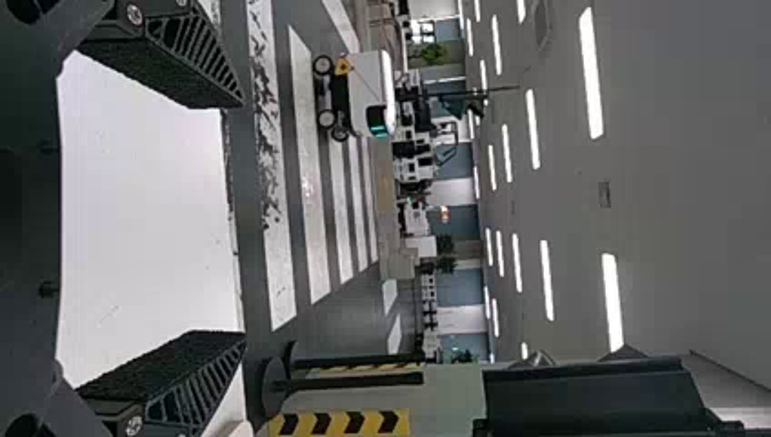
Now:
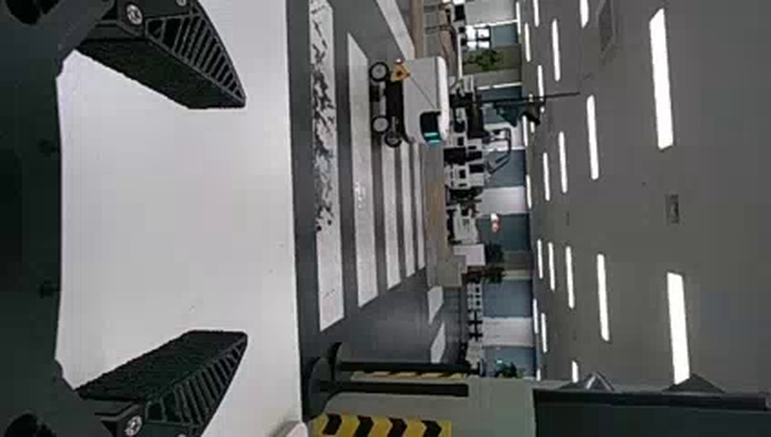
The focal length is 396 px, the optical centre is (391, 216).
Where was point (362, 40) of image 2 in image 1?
[304, 33]
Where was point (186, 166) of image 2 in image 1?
[101, 160]
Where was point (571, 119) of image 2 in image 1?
[513, 111]
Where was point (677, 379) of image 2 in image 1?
[611, 349]
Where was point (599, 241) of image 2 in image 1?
[542, 228]
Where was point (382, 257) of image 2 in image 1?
[334, 253]
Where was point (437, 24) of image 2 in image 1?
[381, 18]
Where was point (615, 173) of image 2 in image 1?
[554, 163]
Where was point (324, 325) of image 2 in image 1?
[276, 324]
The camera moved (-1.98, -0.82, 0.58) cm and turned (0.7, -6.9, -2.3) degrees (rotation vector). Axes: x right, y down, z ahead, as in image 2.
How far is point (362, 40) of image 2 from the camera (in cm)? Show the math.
Match in image 1: (304, 33)
Lens distortion: small
Corrected for the turn = (304, 33) rotated by (-0.7, 6.9, 2.3) degrees = (360, 40)
Disparity in x = 360 - 362 = -2 px, too small to triangulate
Estimated depth: about 362.9 cm
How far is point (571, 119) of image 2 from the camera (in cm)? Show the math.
Match in image 1: (513, 111)
Lens distortion: small
Corrected for the turn = (513, 111) rotated by (-0.7, 6.9, 2.3) degrees = (571, 118)
Disparity in y = 118 - 119 = -1 px, too small to triangulate
Estimated depth: about 733.1 cm
